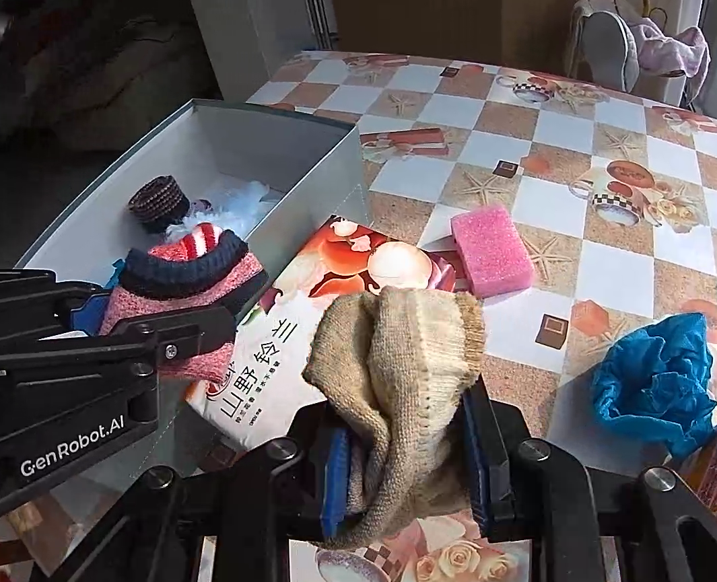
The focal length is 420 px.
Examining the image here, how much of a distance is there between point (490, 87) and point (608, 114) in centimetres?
14.9

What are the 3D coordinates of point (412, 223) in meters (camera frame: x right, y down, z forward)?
(0.045, -0.057, 0.347)

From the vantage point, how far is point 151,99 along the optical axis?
127.8cm

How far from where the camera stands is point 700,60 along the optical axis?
1.792 ft

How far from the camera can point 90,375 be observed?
90 millimetres

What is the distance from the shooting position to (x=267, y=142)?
1.147 ft

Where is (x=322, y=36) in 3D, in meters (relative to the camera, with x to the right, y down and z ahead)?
(-0.136, -0.794, 1.133)

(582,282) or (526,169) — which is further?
(526,169)

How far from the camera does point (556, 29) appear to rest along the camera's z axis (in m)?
0.869

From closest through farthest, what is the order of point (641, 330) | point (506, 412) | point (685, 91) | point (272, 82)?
point (506, 412), point (641, 330), point (272, 82), point (685, 91)

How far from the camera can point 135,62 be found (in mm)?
1149

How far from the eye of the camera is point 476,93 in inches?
17.59

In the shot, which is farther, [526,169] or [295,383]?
[526,169]

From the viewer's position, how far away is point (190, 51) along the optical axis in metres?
1.323

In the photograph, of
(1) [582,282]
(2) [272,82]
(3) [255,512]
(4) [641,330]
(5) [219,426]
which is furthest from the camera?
(2) [272,82]

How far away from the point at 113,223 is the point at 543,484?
1.289ft

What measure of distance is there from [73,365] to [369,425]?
8.0 cm

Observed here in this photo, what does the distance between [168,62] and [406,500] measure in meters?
1.640

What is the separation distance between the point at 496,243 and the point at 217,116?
279mm

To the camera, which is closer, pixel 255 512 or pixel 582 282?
pixel 255 512

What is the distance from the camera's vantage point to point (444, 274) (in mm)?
237

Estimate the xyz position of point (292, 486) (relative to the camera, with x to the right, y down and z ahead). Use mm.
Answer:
(-14, 38, 75)

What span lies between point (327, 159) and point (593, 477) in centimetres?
23.8
